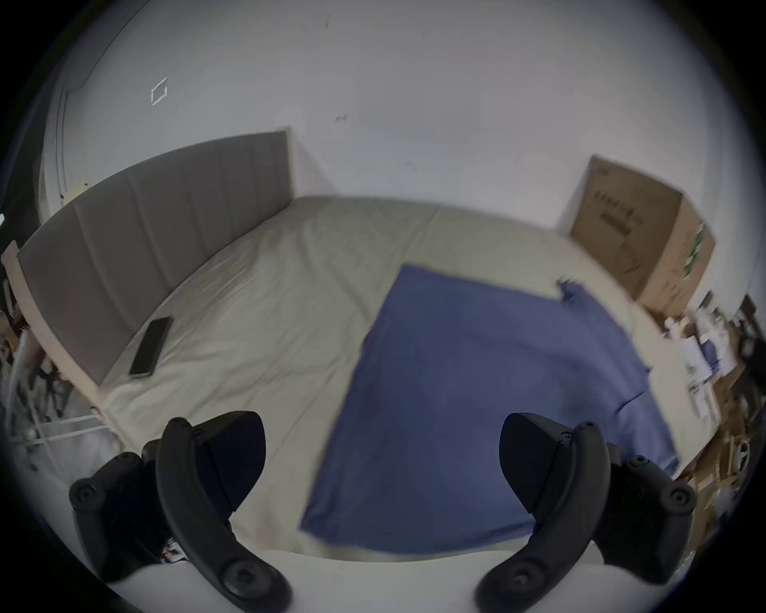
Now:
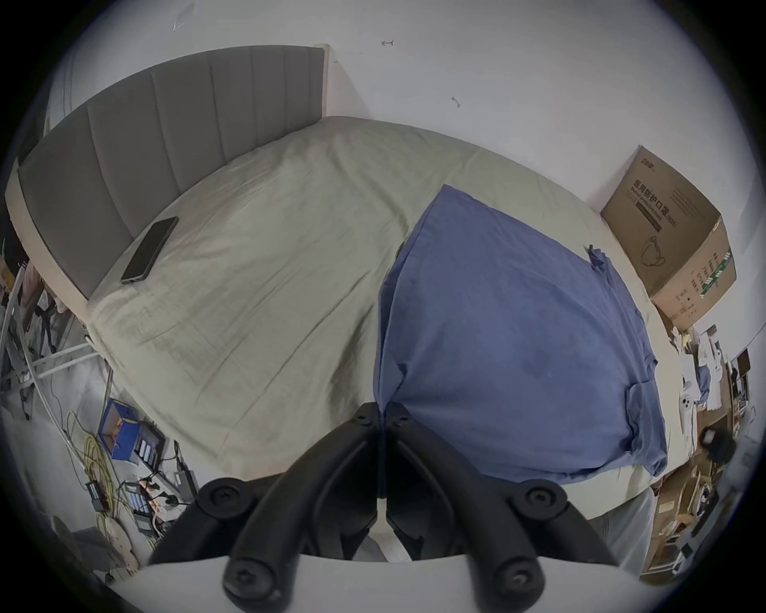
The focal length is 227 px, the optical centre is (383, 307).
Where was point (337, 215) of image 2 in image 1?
[308, 314]
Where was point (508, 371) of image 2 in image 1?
[471, 438]
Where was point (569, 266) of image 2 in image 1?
[536, 312]
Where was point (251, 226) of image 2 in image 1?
[235, 330]
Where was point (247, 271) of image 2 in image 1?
[237, 375]
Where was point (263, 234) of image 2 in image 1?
[246, 338]
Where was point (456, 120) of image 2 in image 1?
[415, 184]
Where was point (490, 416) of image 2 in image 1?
[454, 480]
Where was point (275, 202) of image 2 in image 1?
[253, 304]
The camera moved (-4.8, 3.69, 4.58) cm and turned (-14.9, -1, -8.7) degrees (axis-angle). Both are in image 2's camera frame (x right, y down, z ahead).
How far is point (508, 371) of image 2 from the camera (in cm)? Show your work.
In image 1: (471, 438)
Lens distortion: too large to triangulate
Estimated depth ~ 22.0 cm
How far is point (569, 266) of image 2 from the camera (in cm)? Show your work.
In image 1: (536, 312)
Lens distortion: too large to triangulate
Estimated depth ~ 36.5 cm
